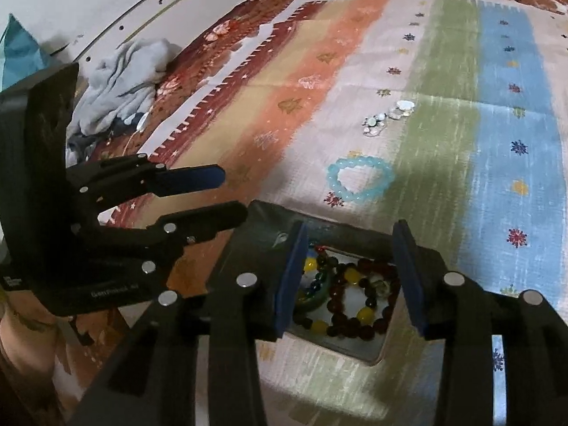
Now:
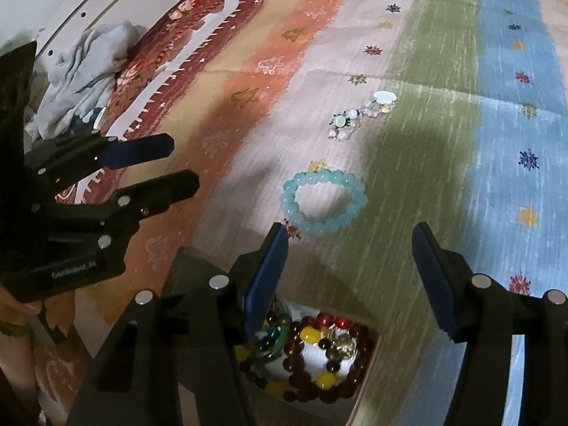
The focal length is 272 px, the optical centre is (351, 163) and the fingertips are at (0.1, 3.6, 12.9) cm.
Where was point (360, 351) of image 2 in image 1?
[391, 293]
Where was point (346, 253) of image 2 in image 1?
[379, 215]
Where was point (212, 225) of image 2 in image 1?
[267, 198]
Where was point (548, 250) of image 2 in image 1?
[539, 212]
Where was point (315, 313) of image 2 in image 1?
[356, 260]
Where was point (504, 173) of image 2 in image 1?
[499, 157]
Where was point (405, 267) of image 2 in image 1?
[426, 223]
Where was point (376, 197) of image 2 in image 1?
[402, 175]
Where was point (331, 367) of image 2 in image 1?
[369, 303]
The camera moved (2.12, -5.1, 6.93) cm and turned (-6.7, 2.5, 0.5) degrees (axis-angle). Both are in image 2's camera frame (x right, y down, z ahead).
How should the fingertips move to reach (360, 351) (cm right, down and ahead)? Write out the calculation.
Match in image 1: (391, 293)
Lens distortion: too large to triangulate
Depth ~ 16.1 cm
Right of the camera ~ 0.7 cm
Down from the camera ~ 13.5 cm
Offset = (right, down, depth) - fingertips = (0.7, 13.5, 16.1) - (0.1, 3.6, 12.9) = (0.6, 9.9, 3.2) cm
Between the fingers? no
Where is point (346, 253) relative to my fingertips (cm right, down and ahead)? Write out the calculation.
Match in image 1: (379, 215)
Lens distortion: small
With the camera's turn undone = (379, 215) rotated by (6.7, -2.5, -0.5) degrees = (367, 182)
Shift in y = 182 - 253 = -71 px
Pixels from centre = 182 - 163 = 19 px
Depth = (focal length * move down - pixels from centre * move ahead) / shift = (272 * (-5.1) - 19 * 6.93) / (-71) = (-1387.2 - 131.67) / (-71) = -1518.87 / (-71) = 21.4 cm
Right of the camera ~ -0.4 cm
Down from the camera ~ 7.4 cm
Offset = (right, down, depth) - fingertips = (-0.4, 7.4, 21.4) - (0.1, 3.6, 12.9) = (-0.5, 3.8, 8.5) cm
Between the fingers? no
